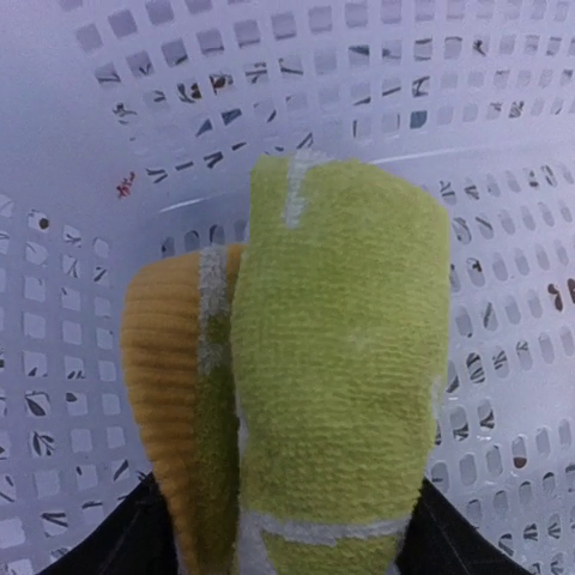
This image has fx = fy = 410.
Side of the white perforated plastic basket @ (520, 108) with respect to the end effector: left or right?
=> Confirmed: right.
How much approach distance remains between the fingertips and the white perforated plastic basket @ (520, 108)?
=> About 9.1 centimetres, forward only.
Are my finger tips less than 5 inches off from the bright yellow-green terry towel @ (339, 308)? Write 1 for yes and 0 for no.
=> 1
